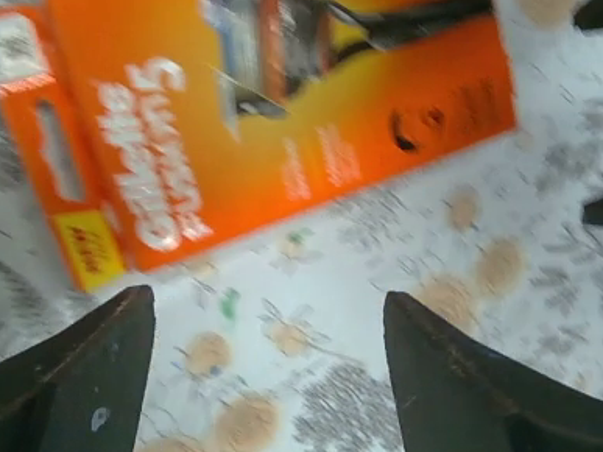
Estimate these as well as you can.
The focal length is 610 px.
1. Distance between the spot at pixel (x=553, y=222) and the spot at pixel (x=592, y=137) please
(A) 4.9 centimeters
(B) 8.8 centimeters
A
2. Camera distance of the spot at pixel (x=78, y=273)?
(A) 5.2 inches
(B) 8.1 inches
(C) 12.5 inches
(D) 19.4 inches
B
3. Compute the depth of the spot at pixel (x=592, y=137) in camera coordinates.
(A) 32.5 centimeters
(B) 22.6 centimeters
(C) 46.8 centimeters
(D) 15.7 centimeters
A
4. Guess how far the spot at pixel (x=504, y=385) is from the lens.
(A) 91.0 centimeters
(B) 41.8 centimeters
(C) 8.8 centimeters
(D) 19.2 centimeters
C
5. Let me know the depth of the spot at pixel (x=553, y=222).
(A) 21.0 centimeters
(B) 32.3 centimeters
B
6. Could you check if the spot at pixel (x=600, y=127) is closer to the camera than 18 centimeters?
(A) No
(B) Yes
A
